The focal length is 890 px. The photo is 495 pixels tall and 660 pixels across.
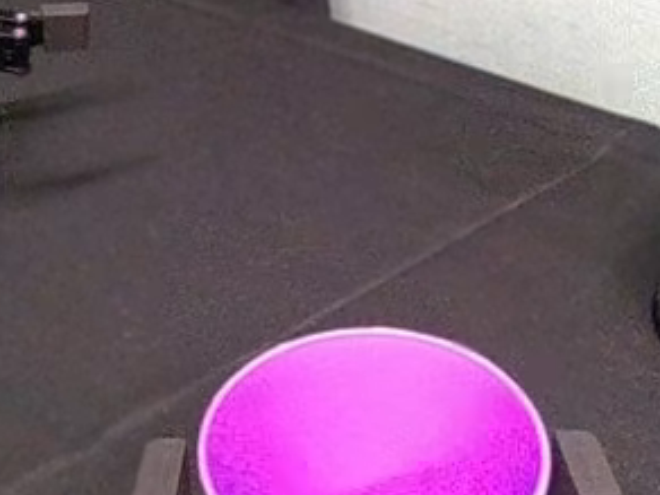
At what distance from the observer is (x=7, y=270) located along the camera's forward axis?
360 mm

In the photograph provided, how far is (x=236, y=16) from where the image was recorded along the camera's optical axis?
2.101ft

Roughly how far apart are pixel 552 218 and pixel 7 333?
0.229 m

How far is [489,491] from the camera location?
167 mm

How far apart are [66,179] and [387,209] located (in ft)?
0.514

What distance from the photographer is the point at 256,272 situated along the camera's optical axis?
35.9 cm

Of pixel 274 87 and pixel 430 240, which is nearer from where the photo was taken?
pixel 430 240

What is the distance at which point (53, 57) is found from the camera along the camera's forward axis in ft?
1.897

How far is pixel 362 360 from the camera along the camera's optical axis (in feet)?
0.557

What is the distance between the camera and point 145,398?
295mm

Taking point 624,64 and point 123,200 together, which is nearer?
point 123,200

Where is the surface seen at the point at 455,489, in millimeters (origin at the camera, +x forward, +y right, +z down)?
(173, 24, 45)

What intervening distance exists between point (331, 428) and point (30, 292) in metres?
0.210

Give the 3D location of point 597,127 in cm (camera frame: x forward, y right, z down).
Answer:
(47.2, 14.2, -6.4)

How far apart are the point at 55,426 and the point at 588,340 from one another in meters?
0.184

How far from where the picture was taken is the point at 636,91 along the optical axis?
2.571 ft

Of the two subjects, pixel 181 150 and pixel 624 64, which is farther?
pixel 624 64

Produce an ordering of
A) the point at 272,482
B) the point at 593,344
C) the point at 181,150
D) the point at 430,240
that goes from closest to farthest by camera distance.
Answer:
the point at 272,482 → the point at 593,344 → the point at 430,240 → the point at 181,150

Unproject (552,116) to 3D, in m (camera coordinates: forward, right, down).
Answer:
(0.485, 0.121, -0.072)

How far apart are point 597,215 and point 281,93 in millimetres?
208

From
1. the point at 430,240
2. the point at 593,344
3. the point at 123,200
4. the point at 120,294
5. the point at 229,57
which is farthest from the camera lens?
the point at 229,57

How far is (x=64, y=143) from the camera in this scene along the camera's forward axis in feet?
1.522

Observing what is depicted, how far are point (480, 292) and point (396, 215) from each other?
65mm
